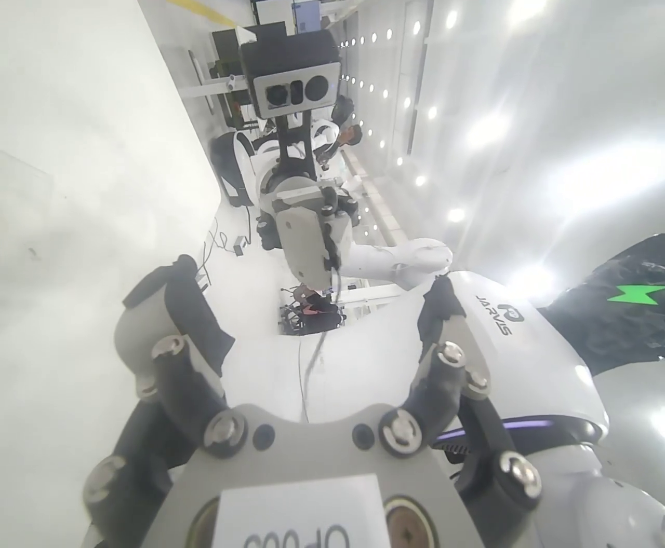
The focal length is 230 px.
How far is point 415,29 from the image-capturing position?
4370 mm

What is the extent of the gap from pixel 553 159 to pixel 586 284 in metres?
3.48

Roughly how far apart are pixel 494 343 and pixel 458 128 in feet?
15.90

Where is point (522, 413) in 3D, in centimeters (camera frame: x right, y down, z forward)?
(25.5, 17.9, 29.2)

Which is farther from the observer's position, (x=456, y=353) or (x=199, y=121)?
(x=199, y=121)

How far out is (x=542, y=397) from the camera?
29.3cm

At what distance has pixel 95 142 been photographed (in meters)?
0.32

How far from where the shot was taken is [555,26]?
2.54 m

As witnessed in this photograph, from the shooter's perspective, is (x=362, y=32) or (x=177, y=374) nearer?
(x=177, y=374)

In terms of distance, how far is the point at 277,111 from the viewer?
6.79 inches

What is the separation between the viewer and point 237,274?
2379 millimetres

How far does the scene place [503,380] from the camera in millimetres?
305

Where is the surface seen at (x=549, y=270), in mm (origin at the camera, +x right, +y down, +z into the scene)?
(2878, -18, 2903)

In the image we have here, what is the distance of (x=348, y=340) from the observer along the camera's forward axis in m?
0.43

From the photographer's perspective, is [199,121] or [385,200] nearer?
[199,121]

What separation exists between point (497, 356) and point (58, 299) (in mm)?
533

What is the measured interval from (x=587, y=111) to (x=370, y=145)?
13.932 feet
